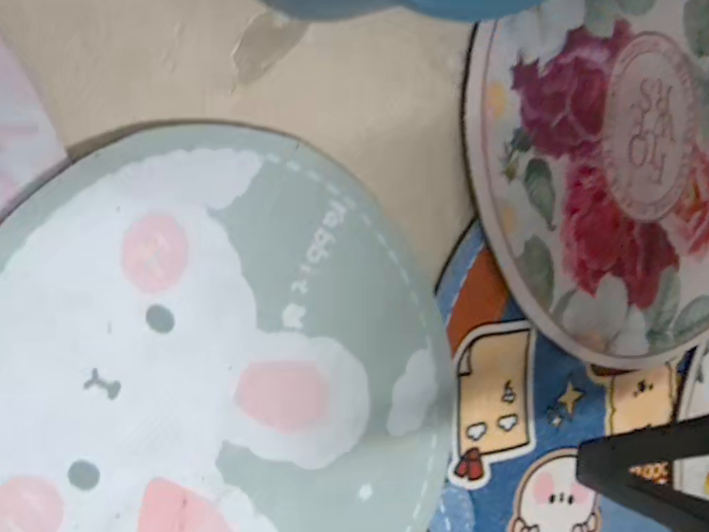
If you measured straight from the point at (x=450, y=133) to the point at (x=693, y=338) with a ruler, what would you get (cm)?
14.9 cm.
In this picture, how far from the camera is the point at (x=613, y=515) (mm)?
315 mm.
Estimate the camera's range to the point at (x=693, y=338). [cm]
33.5 cm.
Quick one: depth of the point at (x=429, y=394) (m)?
0.254 m.
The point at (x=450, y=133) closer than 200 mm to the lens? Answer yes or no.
No.
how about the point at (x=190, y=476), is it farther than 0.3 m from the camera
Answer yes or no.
No.
